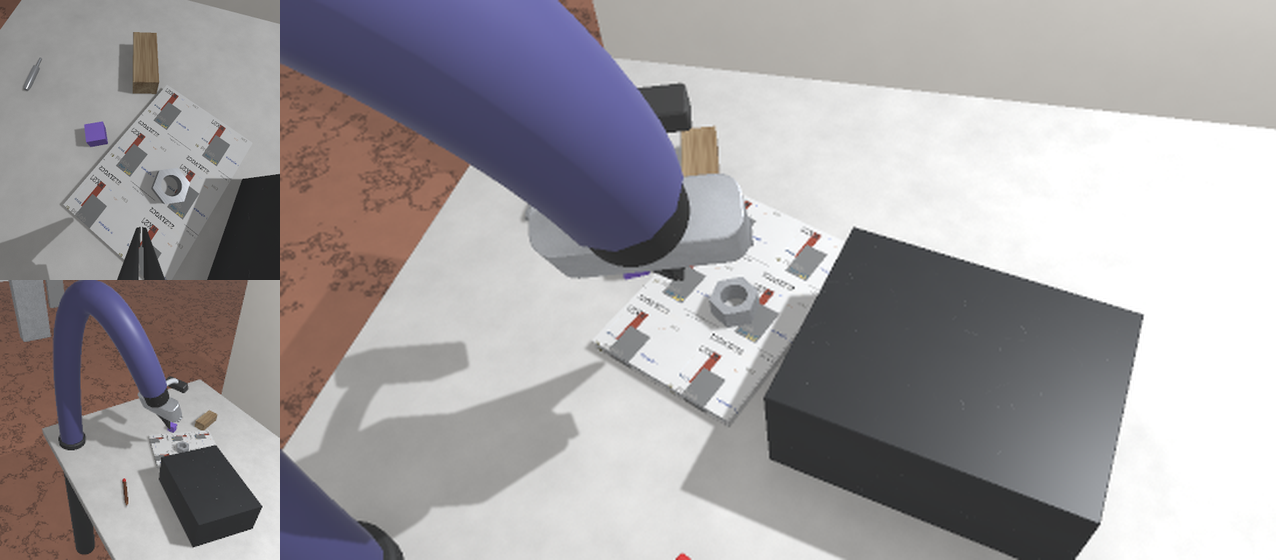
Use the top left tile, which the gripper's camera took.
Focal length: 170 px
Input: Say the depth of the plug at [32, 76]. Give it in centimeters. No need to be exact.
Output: About 26 centimeters
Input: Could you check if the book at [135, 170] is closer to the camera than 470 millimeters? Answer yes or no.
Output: Yes
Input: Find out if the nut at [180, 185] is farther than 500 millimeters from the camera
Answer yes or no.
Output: No
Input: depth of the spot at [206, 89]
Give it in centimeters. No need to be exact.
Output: About 28 centimeters
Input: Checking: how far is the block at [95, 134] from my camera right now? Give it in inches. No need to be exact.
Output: About 9 inches
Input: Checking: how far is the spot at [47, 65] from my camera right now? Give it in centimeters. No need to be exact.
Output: About 28 centimeters
